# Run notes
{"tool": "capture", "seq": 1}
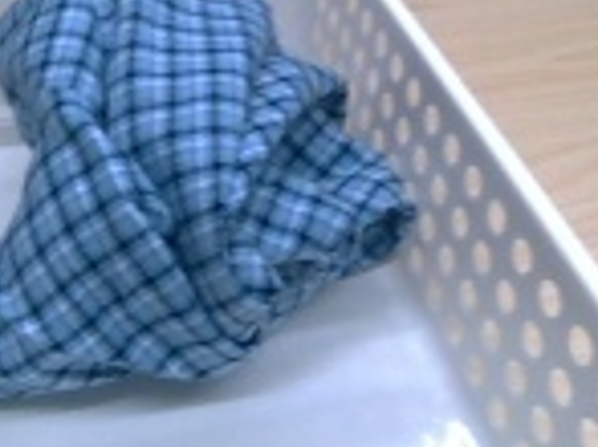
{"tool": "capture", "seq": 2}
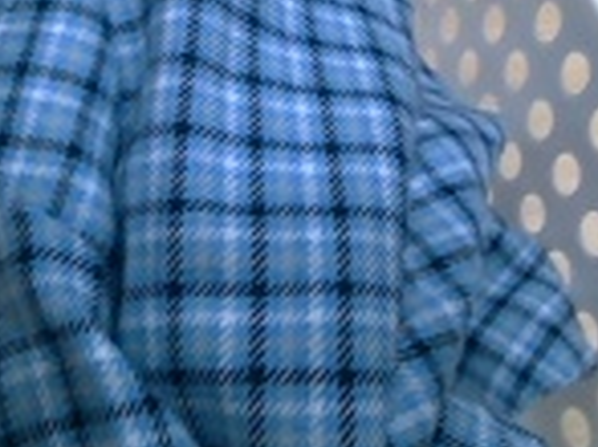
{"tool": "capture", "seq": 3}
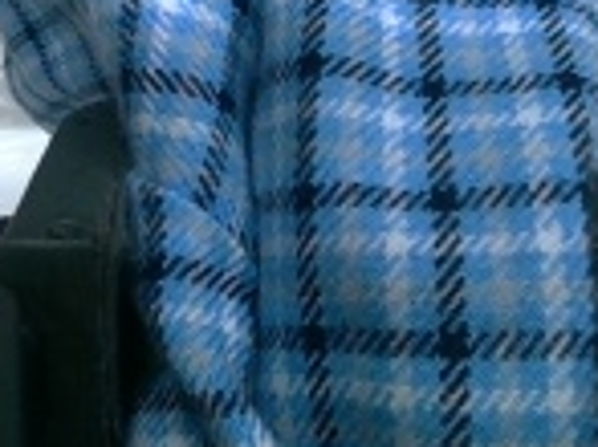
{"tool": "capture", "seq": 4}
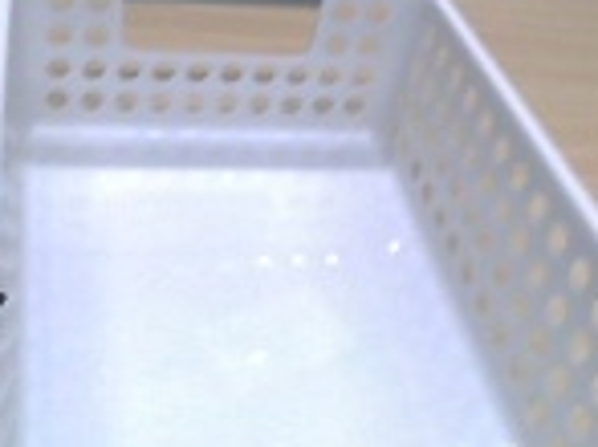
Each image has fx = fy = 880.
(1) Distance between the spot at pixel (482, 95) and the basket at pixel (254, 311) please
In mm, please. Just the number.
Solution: 109
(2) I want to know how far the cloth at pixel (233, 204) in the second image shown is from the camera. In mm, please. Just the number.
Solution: 117
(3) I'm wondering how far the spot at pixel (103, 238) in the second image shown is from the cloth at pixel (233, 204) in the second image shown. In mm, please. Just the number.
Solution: 19
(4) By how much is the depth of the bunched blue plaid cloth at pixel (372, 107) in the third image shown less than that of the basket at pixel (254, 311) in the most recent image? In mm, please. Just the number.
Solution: 245
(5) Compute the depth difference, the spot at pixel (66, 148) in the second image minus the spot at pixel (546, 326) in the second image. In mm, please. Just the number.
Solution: -53
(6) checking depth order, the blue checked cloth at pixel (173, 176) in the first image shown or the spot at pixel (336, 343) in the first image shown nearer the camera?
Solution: blue checked cloth at pixel (173, 176) in the first image shown
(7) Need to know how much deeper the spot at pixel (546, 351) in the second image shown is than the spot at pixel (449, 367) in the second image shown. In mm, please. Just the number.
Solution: 50
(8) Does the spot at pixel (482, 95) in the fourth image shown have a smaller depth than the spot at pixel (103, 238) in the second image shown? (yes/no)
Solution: no
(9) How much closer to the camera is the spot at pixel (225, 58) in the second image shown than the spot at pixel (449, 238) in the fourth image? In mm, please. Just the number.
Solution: 204
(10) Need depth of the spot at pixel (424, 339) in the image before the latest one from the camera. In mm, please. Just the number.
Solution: 64
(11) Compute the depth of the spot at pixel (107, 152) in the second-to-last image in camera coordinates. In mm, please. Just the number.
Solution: 83
